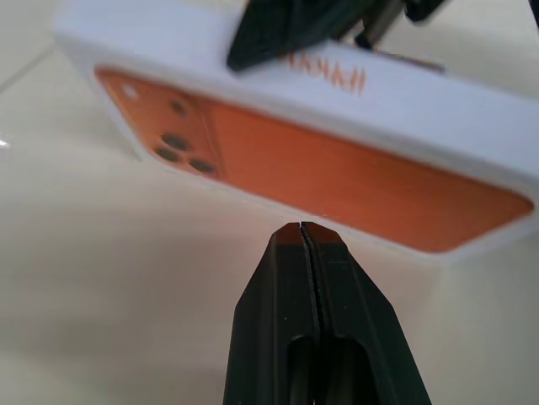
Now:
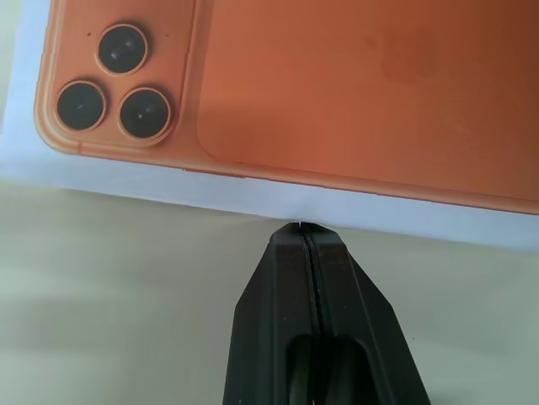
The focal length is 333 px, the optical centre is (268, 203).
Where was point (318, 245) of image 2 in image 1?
on the gripper
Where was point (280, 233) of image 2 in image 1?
on the gripper
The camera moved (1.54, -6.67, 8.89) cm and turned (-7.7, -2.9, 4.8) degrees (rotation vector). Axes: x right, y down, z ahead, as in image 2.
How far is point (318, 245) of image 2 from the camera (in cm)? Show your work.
Same point in image 1: it moves with the camera, so can't triangulate
Depth by eye ≈ 7.5 cm
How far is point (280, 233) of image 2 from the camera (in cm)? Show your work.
Same point in image 1: it moves with the camera, so can't triangulate
Depth by eye ≈ 8.0 cm
